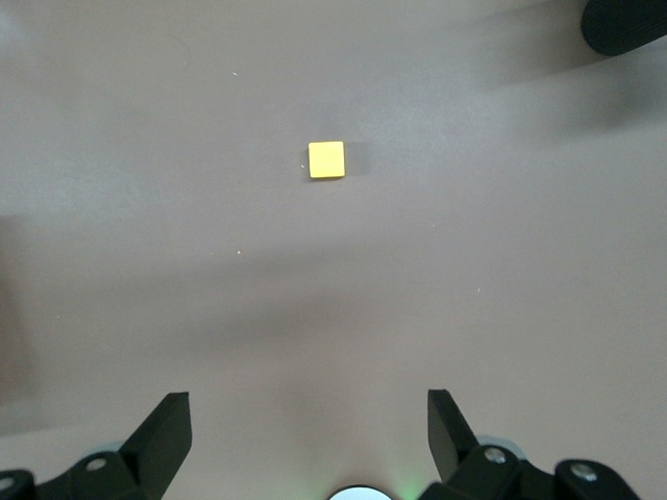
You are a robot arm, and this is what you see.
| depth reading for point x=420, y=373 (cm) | 67.0 |
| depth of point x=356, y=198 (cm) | 62.9 |
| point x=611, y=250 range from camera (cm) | 61.7 |
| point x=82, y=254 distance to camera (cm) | 66.7 |
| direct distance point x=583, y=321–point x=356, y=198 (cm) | 41.1 |
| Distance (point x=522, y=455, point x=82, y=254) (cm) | 81.9 |
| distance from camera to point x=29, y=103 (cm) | 63.0 |
